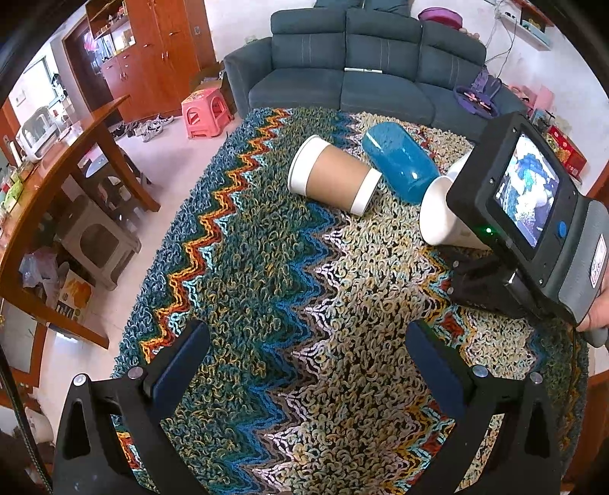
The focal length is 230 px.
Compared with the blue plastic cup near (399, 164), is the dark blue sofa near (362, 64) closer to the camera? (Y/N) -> N
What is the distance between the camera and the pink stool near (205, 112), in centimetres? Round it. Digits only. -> 135
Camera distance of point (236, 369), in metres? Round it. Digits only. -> 0.17
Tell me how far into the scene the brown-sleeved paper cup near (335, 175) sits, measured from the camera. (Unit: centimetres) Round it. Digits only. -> 21
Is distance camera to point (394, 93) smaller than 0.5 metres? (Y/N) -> N
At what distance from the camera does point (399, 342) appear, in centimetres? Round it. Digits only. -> 18
